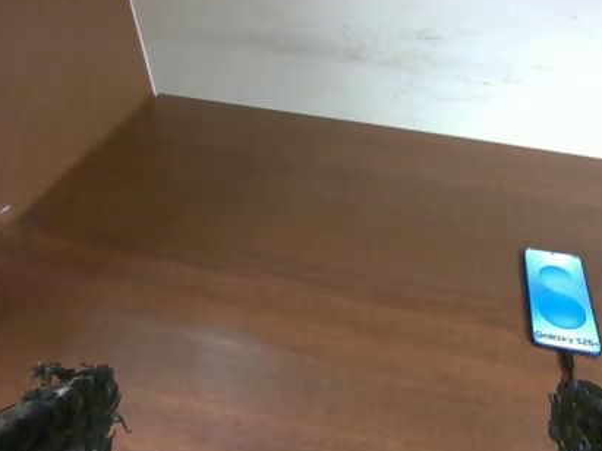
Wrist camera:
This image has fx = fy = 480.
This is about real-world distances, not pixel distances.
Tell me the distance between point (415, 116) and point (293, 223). Straight line: 0.335 metres.
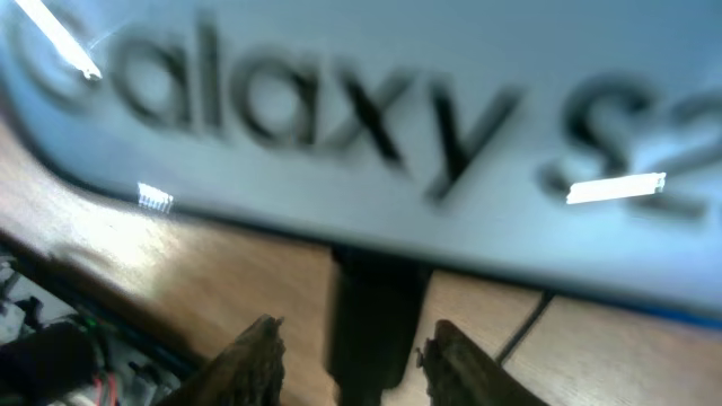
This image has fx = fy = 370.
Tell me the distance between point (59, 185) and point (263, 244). Straight line: 0.212 metres.
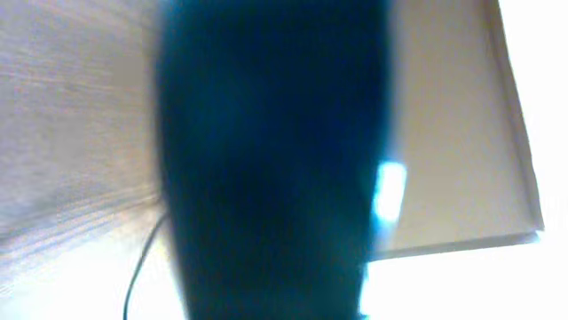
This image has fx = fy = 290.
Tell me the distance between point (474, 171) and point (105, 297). Straight line: 0.909 metres.
